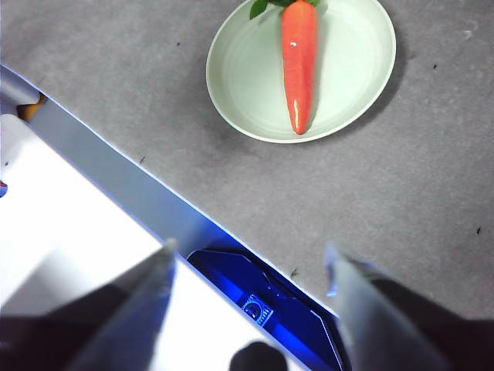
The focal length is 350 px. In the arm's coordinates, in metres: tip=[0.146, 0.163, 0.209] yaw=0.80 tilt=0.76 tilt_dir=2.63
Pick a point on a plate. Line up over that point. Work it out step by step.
Plate: at (347, 69)
Spot straight below the gripper: (302, 289)
Gap right in the image ≈ 0.056 m
Gap up in the image ≈ 0.221 m
Image right, in the arm's axes = (cos(yaw), sin(yaw)) = (cos(0.80), sin(0.80)) = (0.697, 0.717)
Image up, in the arm's axes = (-sin(yaw), cos(yaw)) = (-0.717, 0.697)
Move = gap right × image right + gap up × image up = 0.056 × (0.697, 0.717) + 0.221 × (-0.717, 0.697) = (-0.119, 0.194) m
Target = tip + move = (0.146, 0.163) + (-0.119, 0.194) = (0.027, 0.357) m
Distance to move = √((-0.119)² + 0.194²) = 0.228 m
Lined up already (within 0.02 m)? 0.228 ≥ 0.02, so no
